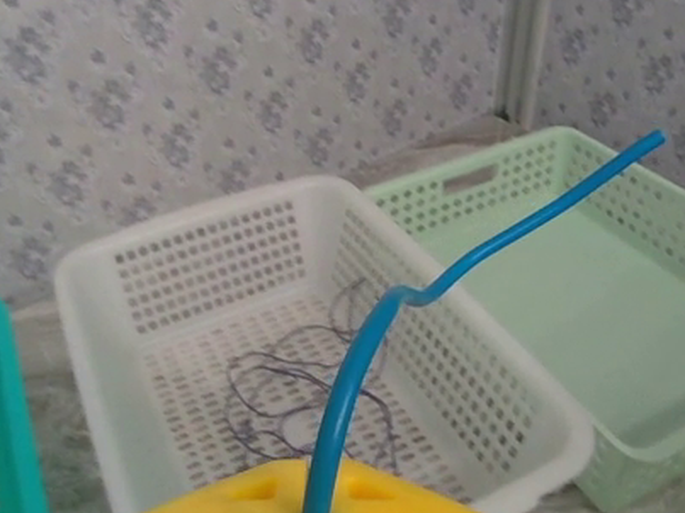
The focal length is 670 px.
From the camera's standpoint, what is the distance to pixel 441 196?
0.668 m

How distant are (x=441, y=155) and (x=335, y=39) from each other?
20.7cm

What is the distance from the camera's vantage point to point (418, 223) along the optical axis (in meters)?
0.670

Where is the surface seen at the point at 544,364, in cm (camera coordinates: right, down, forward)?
(16.6, 8.9, 56.1)

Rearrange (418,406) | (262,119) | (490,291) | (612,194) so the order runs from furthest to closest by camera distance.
(262,119), (612,194), (490,291), (418,406)

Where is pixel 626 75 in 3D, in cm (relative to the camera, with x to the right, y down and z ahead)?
(33.7, -21.6, 81.0)

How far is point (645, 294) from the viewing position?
2.042 ft

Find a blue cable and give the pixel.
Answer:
[429,294]

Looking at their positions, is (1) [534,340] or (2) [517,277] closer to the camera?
(1) [534,340]

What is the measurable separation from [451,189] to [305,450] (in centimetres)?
30.7

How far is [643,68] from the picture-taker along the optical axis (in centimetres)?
78.8

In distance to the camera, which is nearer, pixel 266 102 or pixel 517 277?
pixel 517 277

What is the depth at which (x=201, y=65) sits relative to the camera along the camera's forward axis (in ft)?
2.132

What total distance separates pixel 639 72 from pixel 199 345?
1.952 ft

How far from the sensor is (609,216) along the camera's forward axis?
690 mm

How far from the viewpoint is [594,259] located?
0.663 meters

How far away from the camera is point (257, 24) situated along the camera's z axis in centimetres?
66.6

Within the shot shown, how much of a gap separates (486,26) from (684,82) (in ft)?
0.802
